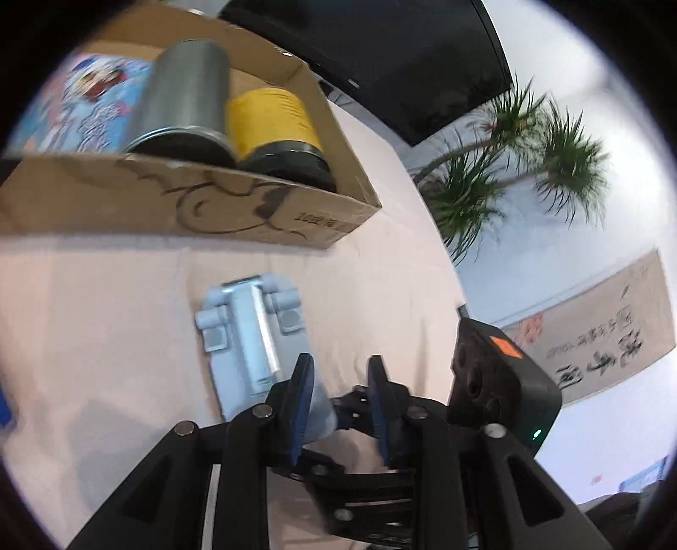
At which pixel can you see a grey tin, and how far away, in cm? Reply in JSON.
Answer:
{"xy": [185, 101], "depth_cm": 10.0}

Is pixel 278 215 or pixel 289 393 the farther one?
pixel 278 215

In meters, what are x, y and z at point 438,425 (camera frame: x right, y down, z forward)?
(0.031, 0.042, 0.067)

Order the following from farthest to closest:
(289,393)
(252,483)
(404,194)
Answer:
(404,194) > (289,393) > (252,483)

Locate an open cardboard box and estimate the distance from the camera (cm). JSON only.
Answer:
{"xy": [271, 211], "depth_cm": 16.8}

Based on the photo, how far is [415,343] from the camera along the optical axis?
0.337 metres

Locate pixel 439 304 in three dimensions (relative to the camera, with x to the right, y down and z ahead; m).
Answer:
(0.193, 0.032, 0.471)

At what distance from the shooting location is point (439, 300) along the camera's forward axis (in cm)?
48.1

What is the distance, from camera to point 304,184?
16.8cm

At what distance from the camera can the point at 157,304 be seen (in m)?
0.129

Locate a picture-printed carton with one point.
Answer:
[80, 105]

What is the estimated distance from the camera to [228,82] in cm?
13.2

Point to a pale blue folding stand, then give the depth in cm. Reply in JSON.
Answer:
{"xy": [250, 338], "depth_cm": 14.0}

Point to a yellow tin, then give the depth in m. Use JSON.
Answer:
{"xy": [275, 123], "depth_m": 0.151}

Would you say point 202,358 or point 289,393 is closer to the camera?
point 289,393

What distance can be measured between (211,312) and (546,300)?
1.614 metres

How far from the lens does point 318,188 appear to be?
0.176m

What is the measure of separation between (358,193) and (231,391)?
0.683 ft

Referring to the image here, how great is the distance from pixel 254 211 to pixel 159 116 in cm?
9.0

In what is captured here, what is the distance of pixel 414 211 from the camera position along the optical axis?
618 millimetres

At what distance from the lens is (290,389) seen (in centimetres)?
9.2

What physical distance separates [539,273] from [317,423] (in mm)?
1561
